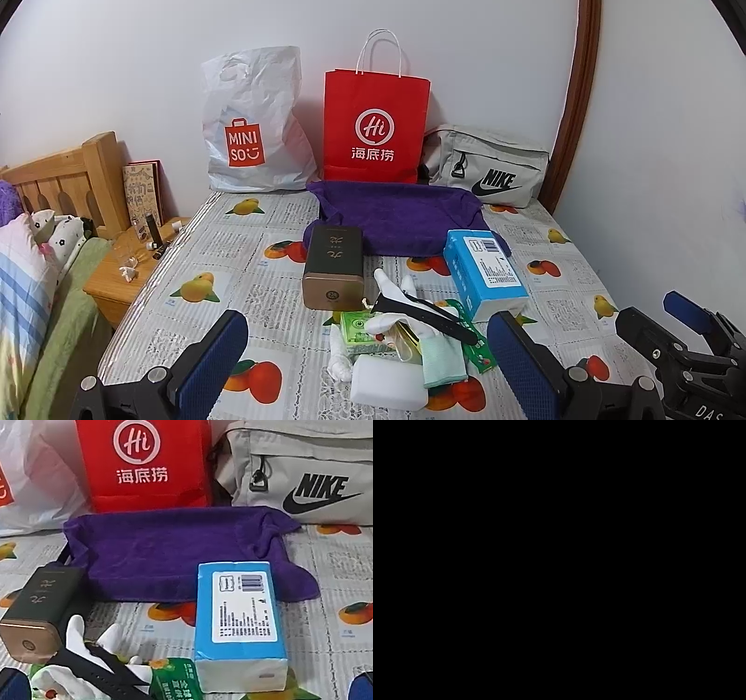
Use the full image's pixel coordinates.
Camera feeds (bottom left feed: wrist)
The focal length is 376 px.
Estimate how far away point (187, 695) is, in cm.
36.1
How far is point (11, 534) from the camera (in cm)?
69.5
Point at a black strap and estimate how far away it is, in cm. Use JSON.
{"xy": [115, 680], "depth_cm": 31.9}
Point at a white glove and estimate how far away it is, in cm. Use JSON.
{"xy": [85, 656], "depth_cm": 34.7}
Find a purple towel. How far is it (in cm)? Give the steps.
Location: (176, 553)
Opposite edges: (61, 555), (288, 554)
Size in pixels = √((288 - 61)² + (555 - 554)²) = 227 px
True size ≈ 35.3 cm
Distance from the camera = focal length × true size / size in pixels = 376 × 35.3 / 227 = 58.5 cm
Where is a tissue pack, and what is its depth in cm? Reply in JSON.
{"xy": [239, 626], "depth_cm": 37.1}
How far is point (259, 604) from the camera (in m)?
0.396
